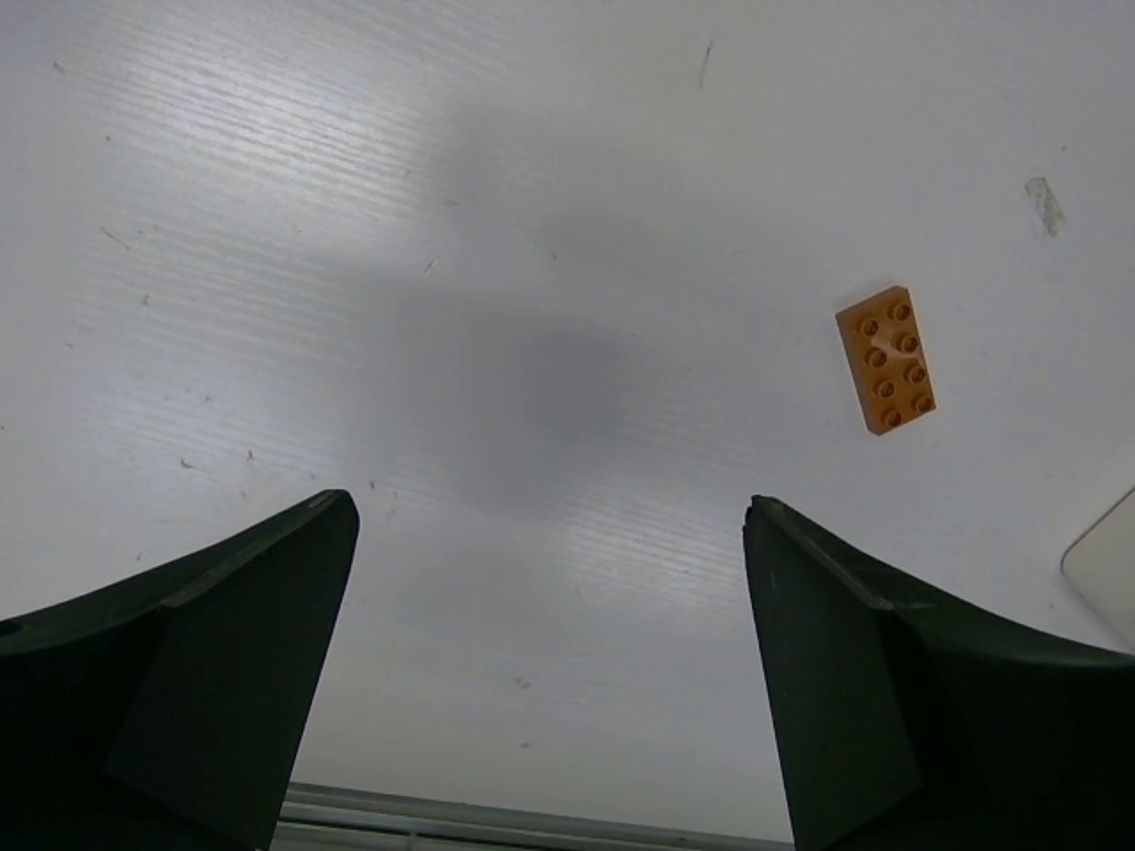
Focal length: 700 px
Looking through the camera, the white table at (x=446, y=266) is about 280 mm away.
The range from the camera to the orange brick at (x=887, y=360) is 315 mm.
The real-world width of the orange brick at (x=887, y=360) is close to 35 mm.
The distance from the white table at (x=446, y=266) to the orange brick at (x=887, y=360) is 200 mm.
